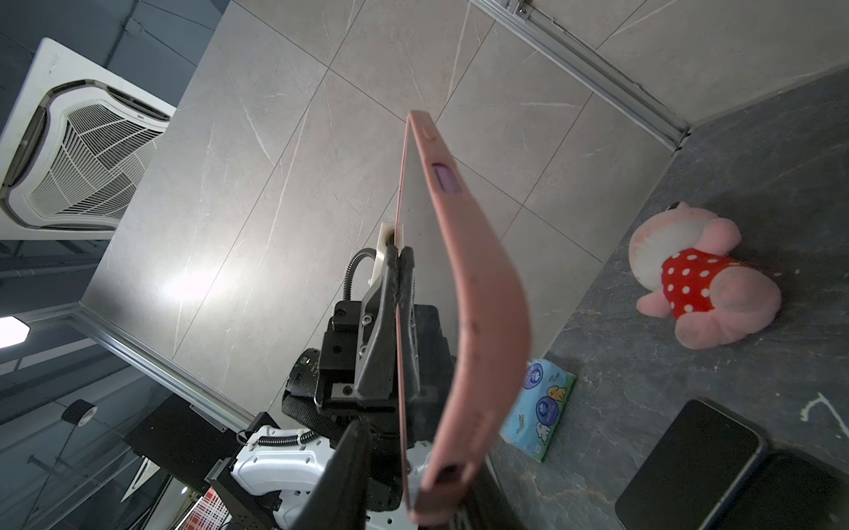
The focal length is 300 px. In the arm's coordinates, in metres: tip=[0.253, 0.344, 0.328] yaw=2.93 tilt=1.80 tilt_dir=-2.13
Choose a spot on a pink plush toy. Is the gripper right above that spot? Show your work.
Pink plush toy: at (723, 300)
Going straight down, the gripper lands: below the picture
Offset right in the picture: about 0.180 m
Offset up in the picture: about 0.193 m
Picture right, in the arm's axes = (cos(yaw), sin(yaw)) = (cos(2.93), sin(2.93)) = (-0.978, 0.210)
Picture up, in the arm's axes = (-sin(yaw), cos(yaw)) = (-0.210, -0.978)
Move = offset right * picture right + offset up * picture up = 0.180 * (-0.978, 0.210) + 0.193 * (-0.210, -0.978) = (-0.217, -0.151) m
Target = tip + move = (0.253, 0.344) + (-0.217, -0.151) = (0.036, 0.193) m
Length of the move = sqrt((-0.217)^2 + (-0.151)^2) = 0.264 m
Lined up (within 0.02 m)? 0.264 >= 0.02, so no
